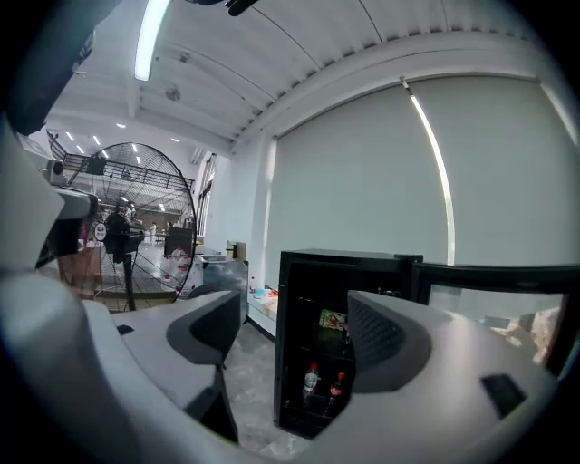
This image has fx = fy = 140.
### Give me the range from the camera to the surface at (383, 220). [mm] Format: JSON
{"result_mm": 1024}

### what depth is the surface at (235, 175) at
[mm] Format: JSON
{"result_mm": 2520}

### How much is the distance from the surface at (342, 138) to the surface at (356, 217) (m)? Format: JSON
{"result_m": 0.957}

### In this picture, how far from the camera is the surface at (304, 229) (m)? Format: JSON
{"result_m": 1.563}

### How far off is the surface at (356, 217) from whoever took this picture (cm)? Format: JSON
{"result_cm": 118.6}

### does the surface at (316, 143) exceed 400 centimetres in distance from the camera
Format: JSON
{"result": false}

